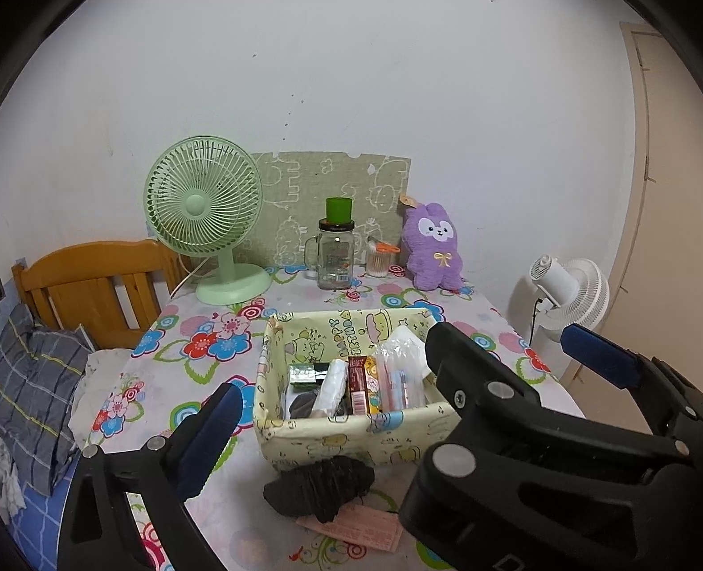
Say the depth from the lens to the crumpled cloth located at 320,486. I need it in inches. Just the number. 6.9
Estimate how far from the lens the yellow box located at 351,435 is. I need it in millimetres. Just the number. 186
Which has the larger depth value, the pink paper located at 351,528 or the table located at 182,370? table
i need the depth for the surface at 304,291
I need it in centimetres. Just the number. 56.6
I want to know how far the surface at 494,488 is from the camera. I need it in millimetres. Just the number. 30
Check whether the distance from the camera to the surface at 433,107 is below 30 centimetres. no
